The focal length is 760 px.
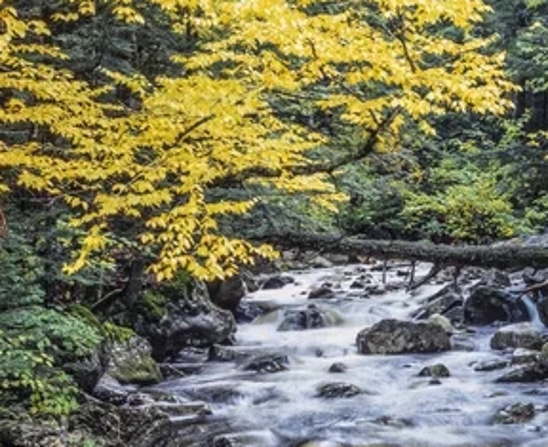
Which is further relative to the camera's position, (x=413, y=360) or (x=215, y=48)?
(x=413, y=360)

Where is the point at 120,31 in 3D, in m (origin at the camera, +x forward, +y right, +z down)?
(12.73, -2.45, -3.13)

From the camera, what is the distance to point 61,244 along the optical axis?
33.9 ft

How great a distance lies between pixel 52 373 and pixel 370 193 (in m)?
8.72

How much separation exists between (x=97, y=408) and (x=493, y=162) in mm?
12877

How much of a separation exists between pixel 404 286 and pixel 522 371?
907 centimetres

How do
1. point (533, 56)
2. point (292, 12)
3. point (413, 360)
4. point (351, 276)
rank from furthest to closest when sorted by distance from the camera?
point (351, 276)
point (533, 56)
point (413, 360)
point (292, 12)

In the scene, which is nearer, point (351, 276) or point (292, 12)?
point (292, 12)

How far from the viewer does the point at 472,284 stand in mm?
19794

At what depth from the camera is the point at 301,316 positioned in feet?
58.5

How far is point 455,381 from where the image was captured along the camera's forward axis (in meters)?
12.6

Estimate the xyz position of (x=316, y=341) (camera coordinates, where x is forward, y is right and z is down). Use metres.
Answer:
(16.27, 0.94, 2.53)

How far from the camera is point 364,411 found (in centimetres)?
1151

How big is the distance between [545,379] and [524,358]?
81 centimetres

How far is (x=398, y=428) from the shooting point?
35.1ft

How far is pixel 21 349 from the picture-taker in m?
8.52

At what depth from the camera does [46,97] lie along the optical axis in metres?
8.61

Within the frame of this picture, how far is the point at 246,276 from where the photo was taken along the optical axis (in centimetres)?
2080

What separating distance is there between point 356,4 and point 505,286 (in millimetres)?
10834

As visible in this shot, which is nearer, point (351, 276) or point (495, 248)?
point (495, 248)

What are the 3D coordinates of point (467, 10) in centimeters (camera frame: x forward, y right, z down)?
(588, 154, -170)

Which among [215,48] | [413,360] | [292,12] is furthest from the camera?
[413,360]

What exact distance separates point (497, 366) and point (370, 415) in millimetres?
3069
